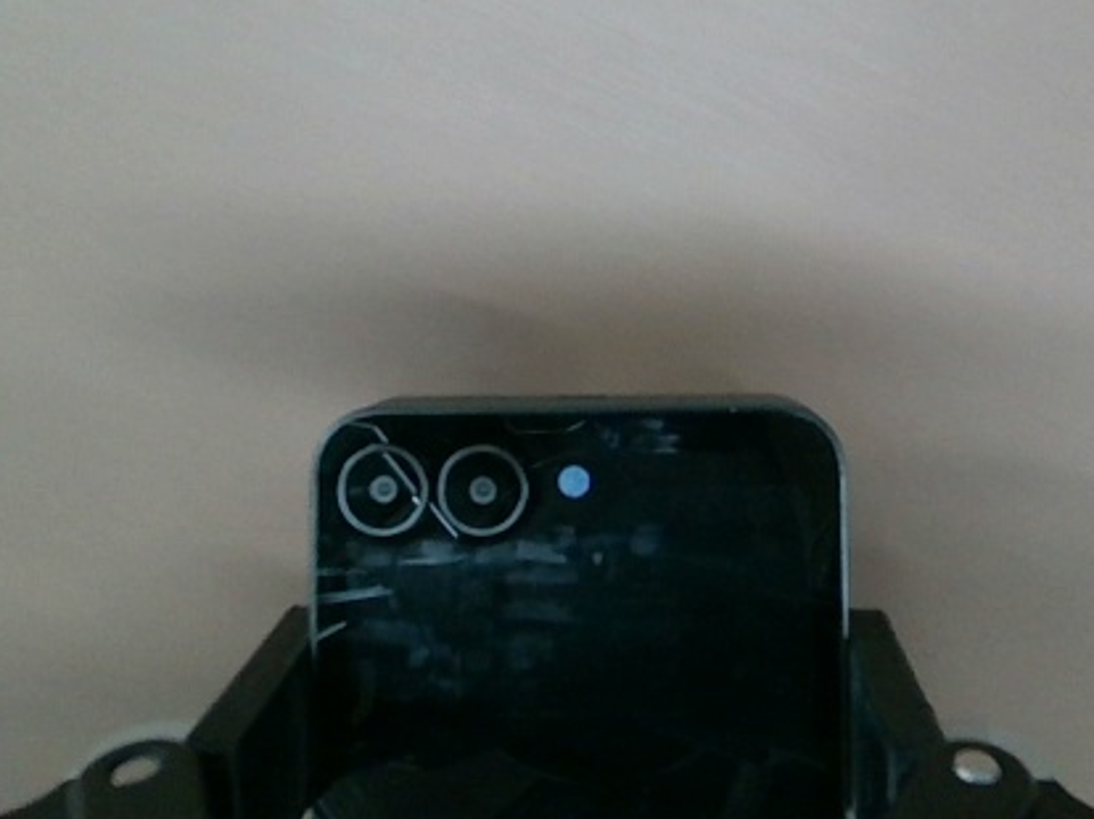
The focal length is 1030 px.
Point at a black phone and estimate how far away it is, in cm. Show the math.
Position in the image: (580, 598)
Opposite edges: (313, 640), (844, 640)
Apparent span = 844 − 313 = 531 px
Physical span ≈ 7.4 cm
Depth = focal length × physical span / apparent span = 1030 × 7.4 / 531 = 14.4 cm
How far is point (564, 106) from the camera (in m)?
0.196
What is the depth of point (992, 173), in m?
0.197
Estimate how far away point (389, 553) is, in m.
0.145
